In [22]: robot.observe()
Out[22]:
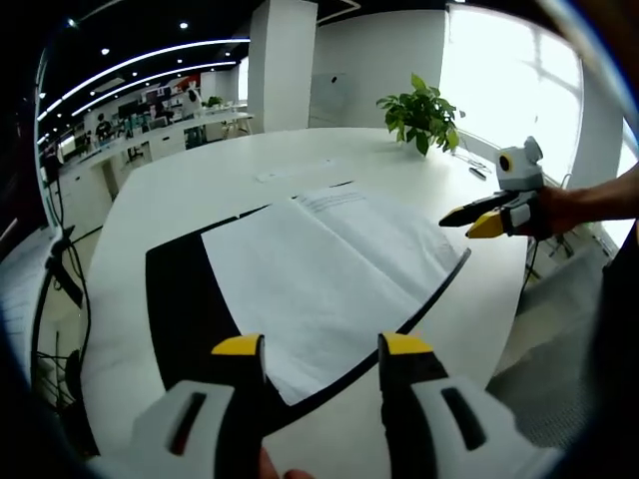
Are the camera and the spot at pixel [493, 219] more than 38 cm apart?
no
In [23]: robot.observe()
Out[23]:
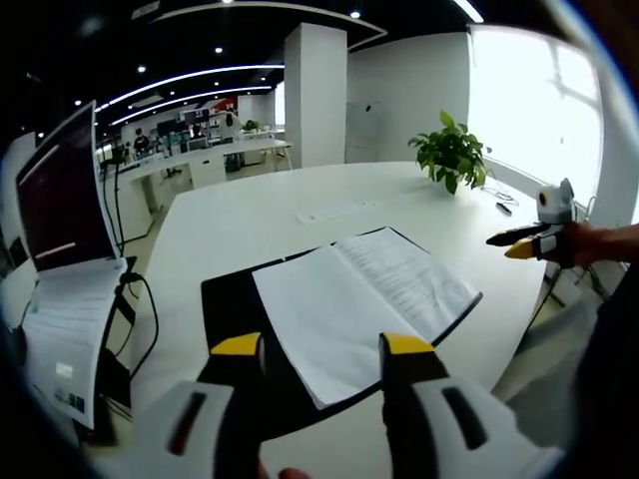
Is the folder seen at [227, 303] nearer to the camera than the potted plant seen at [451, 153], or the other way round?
the folder
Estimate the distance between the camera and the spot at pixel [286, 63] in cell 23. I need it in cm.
roughly 228.8 cm
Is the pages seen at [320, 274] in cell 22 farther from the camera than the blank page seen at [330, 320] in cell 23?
no
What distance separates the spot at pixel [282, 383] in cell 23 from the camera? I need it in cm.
roughly 22.2 cm
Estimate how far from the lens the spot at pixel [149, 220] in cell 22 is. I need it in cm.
roughly 33.5 cm
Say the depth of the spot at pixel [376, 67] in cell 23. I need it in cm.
roughly 245.5 cm
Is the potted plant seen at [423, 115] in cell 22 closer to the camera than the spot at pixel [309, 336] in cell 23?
no
